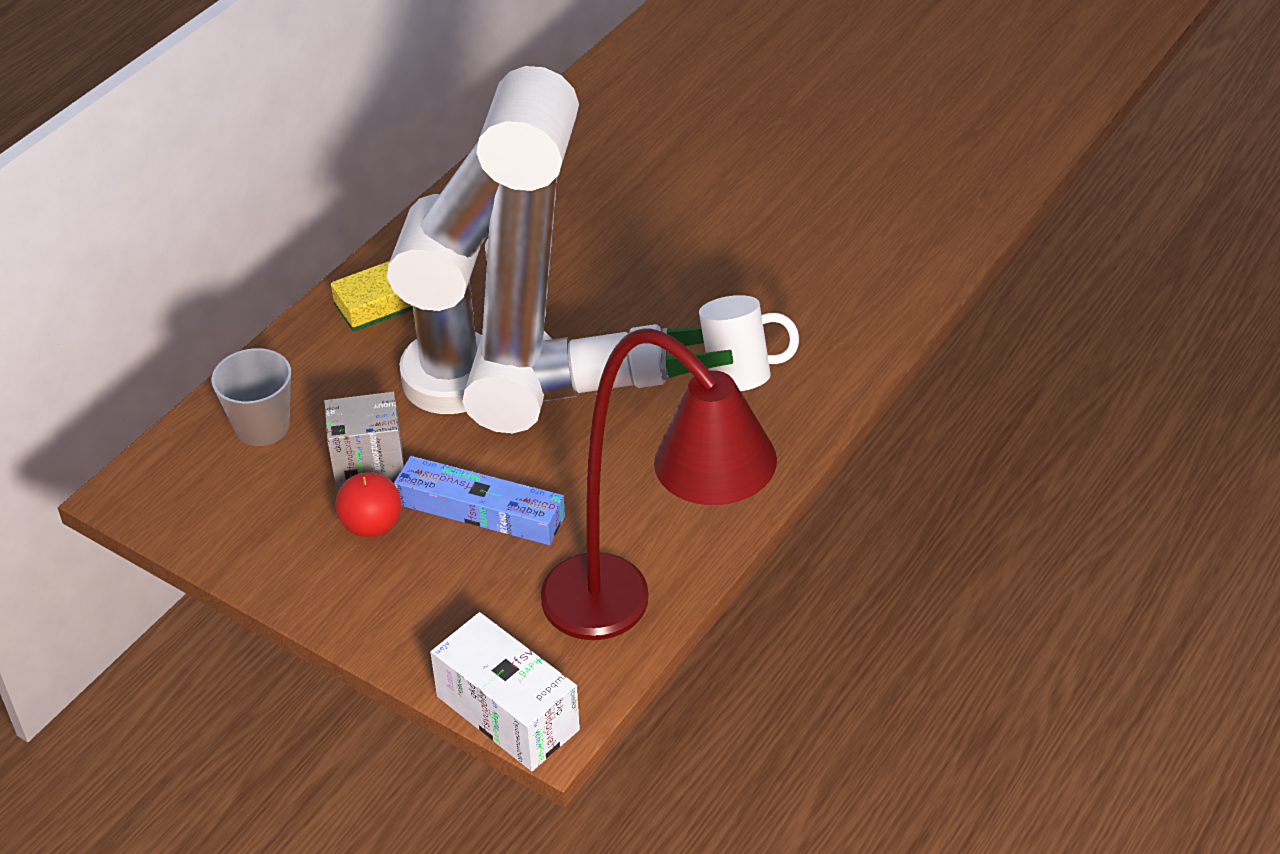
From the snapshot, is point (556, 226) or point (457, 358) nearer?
point (457, 358)

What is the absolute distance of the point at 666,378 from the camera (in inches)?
83.84

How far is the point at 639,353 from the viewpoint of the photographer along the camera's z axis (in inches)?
84.33

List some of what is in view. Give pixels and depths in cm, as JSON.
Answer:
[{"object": "sponge", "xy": [367, 298], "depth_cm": 233.4}, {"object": "mug", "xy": [743, 338], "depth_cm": 213.3}]

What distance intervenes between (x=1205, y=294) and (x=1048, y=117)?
0.781 m

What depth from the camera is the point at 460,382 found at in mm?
2233

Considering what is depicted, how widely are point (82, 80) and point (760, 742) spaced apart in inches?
76.25

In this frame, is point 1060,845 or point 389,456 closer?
point 389,456

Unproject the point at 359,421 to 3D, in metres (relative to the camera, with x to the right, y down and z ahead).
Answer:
(-0.299, -0.006, 2.123)

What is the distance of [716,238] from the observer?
96.61 inches

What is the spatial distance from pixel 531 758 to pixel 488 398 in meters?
0.440

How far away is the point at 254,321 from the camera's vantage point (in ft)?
8.968

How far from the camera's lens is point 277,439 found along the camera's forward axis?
2.219 m

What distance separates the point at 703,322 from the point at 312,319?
0.506m

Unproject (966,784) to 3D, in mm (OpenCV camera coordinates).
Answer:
(426, 467, 2604)

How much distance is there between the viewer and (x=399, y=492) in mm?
2134

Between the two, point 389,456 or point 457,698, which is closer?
point 457,698

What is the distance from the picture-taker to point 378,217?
2891 millimetres
